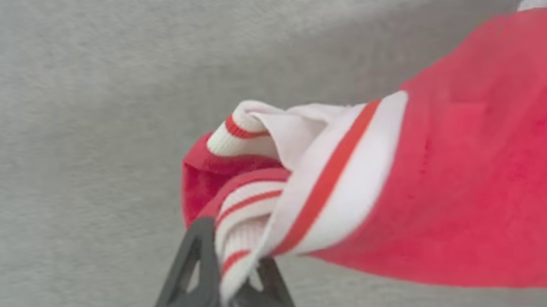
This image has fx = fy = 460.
depth from camera for the surface at (410, 17) 24.7 cm
what depth is the surface at (31, 206) at 26.4 cm
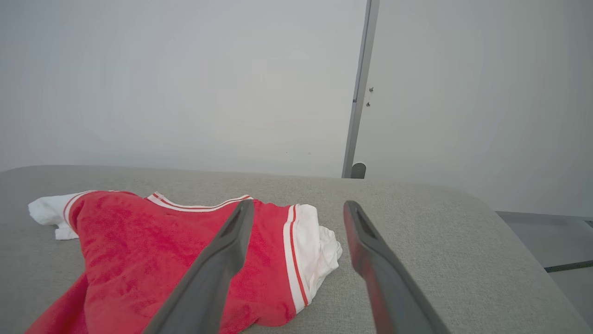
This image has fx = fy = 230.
depth from camera for the surface at (133, 273) 22.8 cm
what depth is the surface at (80, 54) at 51.2 cm
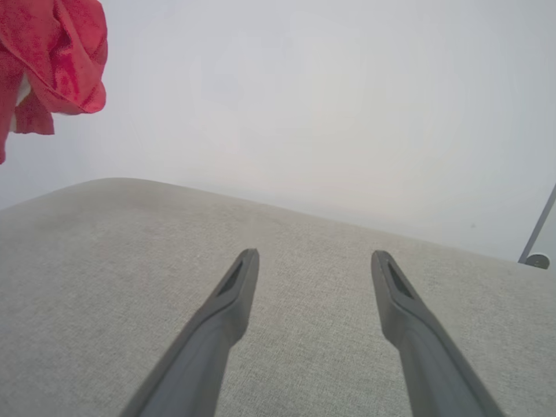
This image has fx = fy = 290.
depth from camera for the surface at (181, 115) 71.5 cm
what depth is the surface at (219, 258) at 32.0 cm
